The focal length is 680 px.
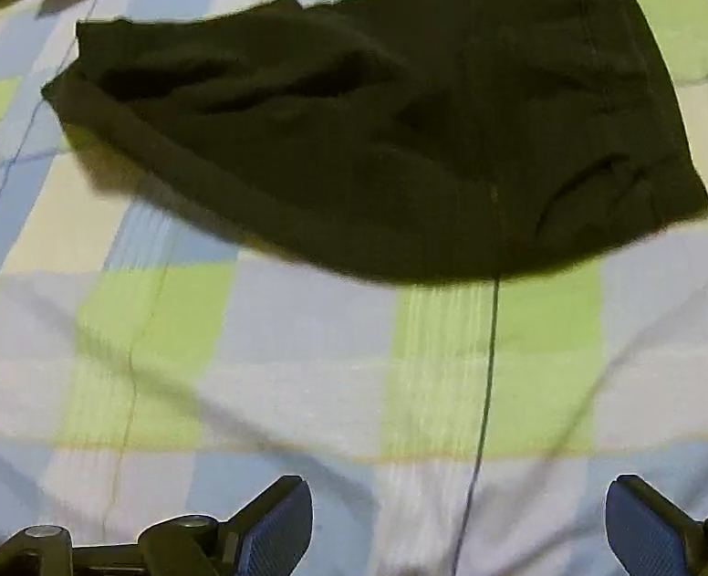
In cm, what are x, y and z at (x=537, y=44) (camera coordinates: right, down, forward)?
(16.0, -22.3, 57.8)

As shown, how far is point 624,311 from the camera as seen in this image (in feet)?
1.45

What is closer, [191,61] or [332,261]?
[332,261]

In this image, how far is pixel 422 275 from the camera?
19.61 inches

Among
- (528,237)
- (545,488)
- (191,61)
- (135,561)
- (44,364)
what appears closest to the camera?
(135,561)

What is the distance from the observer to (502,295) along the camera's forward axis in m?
0.48

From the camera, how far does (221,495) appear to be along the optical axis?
45.5cm

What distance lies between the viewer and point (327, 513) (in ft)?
1.40

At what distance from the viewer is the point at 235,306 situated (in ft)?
1.77

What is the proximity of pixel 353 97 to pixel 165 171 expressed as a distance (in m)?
0.18

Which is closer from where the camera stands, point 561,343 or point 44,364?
point 561,343

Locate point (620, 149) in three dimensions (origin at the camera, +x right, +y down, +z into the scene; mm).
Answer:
(203, -110, 494)

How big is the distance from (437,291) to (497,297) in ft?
0.14

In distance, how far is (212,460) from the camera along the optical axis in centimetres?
47.6

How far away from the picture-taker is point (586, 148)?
50.0 centimetres

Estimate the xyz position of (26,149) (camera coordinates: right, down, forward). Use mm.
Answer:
(-398, -169, 749)

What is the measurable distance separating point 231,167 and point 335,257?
0.471 feet

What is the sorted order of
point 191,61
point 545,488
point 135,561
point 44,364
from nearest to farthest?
point 135,561 < point 545,488 < point 44,364 < point 191,61

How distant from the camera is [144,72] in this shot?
65.0 cm

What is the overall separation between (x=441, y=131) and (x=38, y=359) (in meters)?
0.40

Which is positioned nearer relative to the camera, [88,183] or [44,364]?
[44,364]

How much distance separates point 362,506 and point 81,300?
1.090 feet
